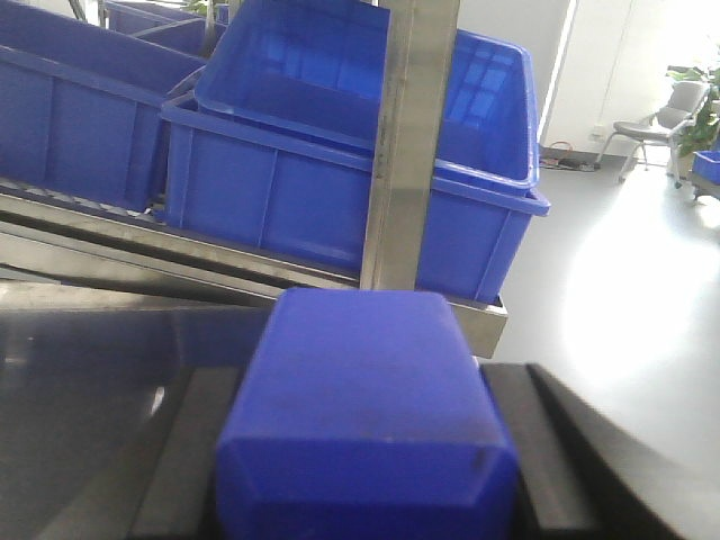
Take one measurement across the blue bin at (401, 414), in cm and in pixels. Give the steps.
Real span ≈ 3.8 cm
Edges: (230, 414), (497, 414)
Span in the image = 497 - 230 = 267 px
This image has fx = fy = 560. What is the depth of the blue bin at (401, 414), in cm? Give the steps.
Distance = focal length · real span / span in the image = 560 · 3.8 / 267 = 8.0 cm
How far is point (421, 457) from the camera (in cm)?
7.3
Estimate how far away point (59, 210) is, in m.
0.655
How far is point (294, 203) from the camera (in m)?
0.660
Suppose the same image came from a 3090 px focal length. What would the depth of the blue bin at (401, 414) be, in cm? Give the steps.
Distance = focal length · real span / span in the image = 3090 · 3.8 / 267 = 44.0 cm
